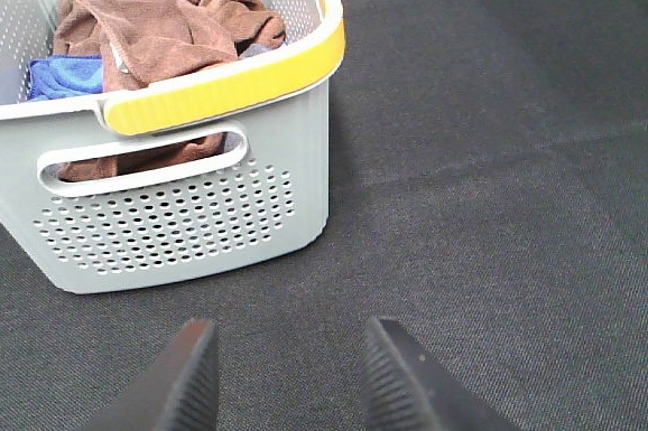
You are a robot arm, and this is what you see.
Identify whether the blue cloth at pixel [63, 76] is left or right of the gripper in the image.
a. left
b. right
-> a
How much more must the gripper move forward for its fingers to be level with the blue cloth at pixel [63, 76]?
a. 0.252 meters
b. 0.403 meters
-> b
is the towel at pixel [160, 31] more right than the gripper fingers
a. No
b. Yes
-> a
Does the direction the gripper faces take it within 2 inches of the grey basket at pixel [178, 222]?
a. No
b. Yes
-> a
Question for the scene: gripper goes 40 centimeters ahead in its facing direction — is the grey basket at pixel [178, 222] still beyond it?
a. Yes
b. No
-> b
